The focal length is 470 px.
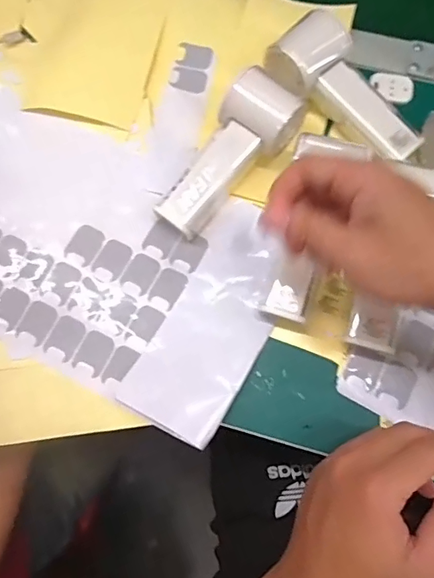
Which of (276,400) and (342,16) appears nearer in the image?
(276,400)

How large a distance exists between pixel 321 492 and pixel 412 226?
6.54 inches

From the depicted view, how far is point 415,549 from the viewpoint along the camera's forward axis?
0.867 feet

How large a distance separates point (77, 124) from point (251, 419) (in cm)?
29.6

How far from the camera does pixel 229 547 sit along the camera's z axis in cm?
51.6

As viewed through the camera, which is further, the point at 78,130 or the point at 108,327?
the point at 78,130

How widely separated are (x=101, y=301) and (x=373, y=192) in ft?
0.758

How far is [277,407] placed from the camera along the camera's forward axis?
36.1 centimetres

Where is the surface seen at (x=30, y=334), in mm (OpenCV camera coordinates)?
(-150, 37, 375)

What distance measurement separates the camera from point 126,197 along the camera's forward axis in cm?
40.4

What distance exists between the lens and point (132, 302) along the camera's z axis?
381mm

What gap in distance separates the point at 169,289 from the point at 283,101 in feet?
0.588

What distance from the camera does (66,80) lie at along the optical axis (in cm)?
42.8

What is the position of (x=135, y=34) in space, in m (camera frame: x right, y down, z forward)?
(-0.079, -0.248, 0.446)

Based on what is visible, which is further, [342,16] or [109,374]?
[342,16]

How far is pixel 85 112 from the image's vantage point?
1.373 feet

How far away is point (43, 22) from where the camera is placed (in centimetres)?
45.5

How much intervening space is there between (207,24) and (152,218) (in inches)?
8.07

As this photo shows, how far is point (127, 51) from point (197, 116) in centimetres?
9.9

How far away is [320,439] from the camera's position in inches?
13.97

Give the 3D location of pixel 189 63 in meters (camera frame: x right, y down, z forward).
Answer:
(-0.026, -0.214, 0.436)
